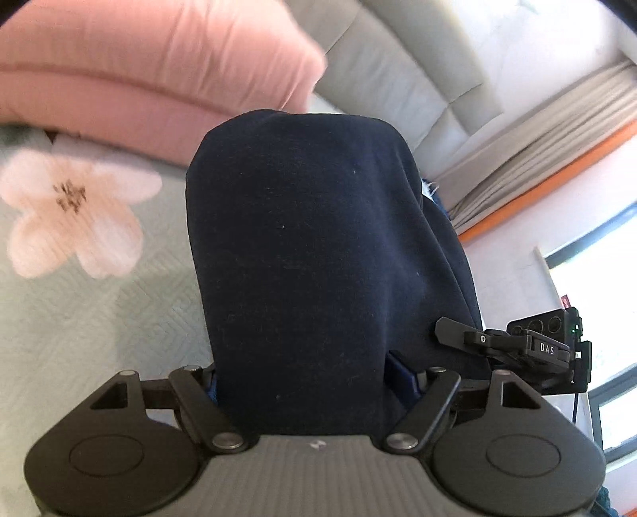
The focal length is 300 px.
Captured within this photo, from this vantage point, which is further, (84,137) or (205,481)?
(84,137)

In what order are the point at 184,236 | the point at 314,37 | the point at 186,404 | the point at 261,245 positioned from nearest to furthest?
the point at 186,404
the point at 261,245
the point at 184,236
the point at 314,37

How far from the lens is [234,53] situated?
213mm

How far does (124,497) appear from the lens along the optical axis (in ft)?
0.115

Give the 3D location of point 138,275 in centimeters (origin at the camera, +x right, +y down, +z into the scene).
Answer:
(-16.4, -0.5, 23.7)

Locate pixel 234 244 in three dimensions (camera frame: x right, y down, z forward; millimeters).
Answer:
(-33, -15, 114)

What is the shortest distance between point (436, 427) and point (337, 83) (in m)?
0.997

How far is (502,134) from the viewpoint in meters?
1.385

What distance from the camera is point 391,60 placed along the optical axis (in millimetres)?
760

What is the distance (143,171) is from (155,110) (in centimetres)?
7.4

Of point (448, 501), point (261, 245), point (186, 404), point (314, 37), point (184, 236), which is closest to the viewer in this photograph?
point (448, 501)

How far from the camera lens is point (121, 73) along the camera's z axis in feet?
0.590

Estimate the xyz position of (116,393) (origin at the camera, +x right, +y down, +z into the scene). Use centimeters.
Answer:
(-6.5, 3.6, 7.4)

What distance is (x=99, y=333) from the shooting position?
0.189 metres

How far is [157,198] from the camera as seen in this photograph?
0.926ft

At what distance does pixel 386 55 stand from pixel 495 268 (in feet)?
4.350

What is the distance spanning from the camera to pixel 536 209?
132.0 cm

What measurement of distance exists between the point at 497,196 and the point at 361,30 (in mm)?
1230

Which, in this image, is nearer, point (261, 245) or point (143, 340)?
point (261, 245)

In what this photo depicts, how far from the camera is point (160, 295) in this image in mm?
246

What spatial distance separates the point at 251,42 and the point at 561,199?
1.778 m

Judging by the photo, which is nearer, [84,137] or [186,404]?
[186,404]

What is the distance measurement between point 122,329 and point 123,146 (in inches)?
8.09
